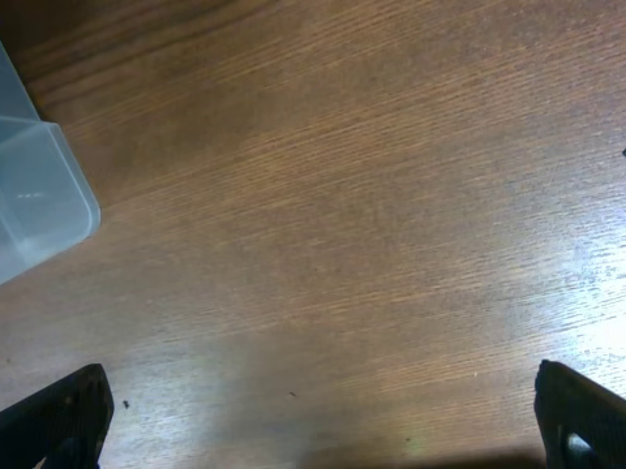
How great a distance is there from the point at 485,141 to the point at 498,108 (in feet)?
0.057

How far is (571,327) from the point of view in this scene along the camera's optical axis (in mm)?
241

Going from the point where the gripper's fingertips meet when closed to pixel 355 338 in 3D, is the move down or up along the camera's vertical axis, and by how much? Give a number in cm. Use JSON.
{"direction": "down", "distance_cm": 3.1}

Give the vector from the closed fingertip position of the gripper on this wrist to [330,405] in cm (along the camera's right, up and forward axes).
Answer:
(1.2, -8.1, 18.9)

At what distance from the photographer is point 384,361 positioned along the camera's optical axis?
0.879 ft

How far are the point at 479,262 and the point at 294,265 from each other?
10.9 centimetres

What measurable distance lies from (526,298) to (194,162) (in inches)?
8.28

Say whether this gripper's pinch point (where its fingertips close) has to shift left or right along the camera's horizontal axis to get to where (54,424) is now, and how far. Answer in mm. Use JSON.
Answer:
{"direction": "left", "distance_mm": 47}

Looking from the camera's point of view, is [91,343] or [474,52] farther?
[91,343]

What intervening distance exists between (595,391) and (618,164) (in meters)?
0.185

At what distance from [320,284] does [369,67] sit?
129 mm

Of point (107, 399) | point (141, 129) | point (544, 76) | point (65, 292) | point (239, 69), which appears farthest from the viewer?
point (65, 292)

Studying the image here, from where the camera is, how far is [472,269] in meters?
0.242

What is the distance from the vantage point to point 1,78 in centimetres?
26.5

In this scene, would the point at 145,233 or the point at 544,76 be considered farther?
the point at 145,233

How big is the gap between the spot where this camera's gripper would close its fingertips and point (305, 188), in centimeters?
16.5

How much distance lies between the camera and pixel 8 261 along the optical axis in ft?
0.991

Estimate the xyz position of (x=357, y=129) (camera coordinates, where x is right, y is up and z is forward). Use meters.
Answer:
(0.025, 0.058, 0.234)

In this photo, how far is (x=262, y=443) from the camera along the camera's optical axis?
0.993 feet

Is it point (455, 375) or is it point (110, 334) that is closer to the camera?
point (455, 375)

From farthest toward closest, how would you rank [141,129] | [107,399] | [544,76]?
[141,129], [544,76], [107,399]

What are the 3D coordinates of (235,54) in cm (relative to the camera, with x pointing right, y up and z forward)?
(-4.3, 10.1, 23.5)

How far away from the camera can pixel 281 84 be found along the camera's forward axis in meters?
0.235

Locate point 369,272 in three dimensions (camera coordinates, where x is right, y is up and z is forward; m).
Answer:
(0.034, -0.023, 0.255)

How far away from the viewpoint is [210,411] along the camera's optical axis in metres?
0.304

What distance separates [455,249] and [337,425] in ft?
0.476

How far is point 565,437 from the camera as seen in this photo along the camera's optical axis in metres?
0.084
